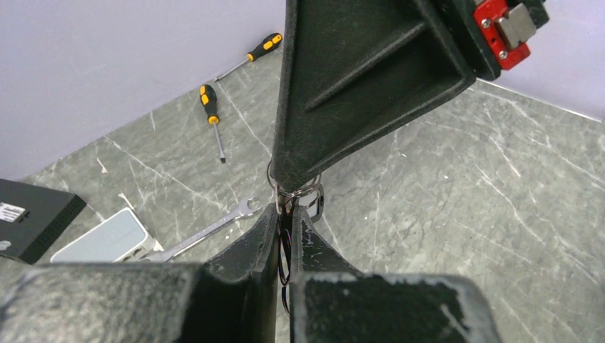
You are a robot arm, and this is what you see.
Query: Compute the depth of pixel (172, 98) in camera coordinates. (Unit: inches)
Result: About 24.4 in from the camera.
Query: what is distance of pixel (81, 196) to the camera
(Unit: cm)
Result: It's roughly 46.4 cm from the lens.
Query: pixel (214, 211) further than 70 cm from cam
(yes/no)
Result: No.
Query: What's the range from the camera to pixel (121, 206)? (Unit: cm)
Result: 44.6 cm, roughly.
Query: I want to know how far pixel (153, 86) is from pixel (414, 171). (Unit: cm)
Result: Estimated: 49.2 cm.
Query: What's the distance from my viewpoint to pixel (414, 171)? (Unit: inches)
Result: I'd say 17.4 in.
